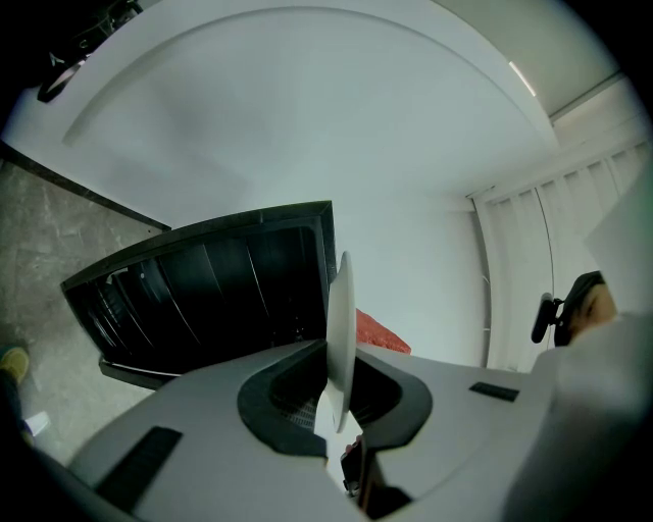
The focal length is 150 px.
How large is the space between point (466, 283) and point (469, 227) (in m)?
0.56

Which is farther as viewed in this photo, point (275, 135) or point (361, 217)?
point (361, 217)

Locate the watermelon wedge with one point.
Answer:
[381,331]

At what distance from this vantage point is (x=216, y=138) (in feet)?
1.15

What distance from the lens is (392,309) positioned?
3.464 feet

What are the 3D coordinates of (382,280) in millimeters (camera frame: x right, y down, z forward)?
(380, 134, 1043)

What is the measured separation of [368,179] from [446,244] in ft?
3.00

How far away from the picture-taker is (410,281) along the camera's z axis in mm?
1078

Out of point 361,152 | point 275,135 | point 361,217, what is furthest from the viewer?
point 361,217

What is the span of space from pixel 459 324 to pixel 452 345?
8.20 inches

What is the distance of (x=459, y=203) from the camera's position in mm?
1145

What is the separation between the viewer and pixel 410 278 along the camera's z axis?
1078mm

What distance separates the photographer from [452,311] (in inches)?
44.40

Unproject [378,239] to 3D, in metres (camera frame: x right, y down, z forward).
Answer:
(0.344, -0.157, 1.024)

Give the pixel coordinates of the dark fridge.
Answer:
[205,296]

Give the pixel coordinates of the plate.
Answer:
(342, 326)

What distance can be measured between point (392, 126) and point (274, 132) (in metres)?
0.42

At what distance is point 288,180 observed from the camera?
0.68 metres

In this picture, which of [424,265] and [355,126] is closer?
[355,126]

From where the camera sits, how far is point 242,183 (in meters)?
0.61
